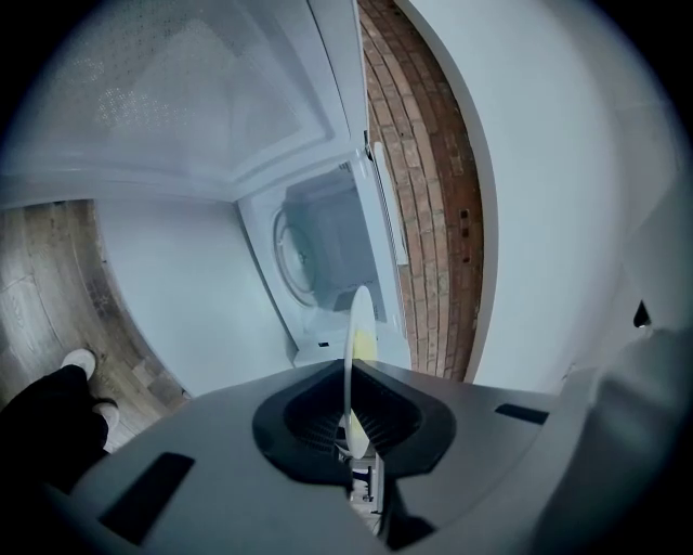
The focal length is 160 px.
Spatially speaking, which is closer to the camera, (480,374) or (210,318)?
(210,318)

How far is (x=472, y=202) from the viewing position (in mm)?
524

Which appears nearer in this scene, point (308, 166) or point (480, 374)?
point (308, 166)

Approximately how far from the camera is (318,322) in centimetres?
36.7

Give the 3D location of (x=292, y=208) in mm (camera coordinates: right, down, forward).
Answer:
(-135, -182, 385)

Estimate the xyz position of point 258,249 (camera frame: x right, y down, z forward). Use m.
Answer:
(-0.160, -0.055, 0.274)

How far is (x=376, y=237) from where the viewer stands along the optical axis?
0.785 ft

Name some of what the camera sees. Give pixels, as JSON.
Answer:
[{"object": "round glass turntable", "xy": [297, 260]}]

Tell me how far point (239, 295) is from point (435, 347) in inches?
37.26

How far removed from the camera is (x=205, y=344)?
0.565ft

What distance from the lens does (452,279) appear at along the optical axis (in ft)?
2.156

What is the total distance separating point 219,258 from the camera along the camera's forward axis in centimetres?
22.4

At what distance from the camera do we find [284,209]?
341 mm

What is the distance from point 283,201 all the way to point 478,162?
670 millimetres

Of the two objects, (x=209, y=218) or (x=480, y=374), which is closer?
(x=209, y=218)

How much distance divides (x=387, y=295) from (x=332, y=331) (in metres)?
0.134

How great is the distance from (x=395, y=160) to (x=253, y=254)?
57.5 cm

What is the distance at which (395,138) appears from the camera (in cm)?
47.9
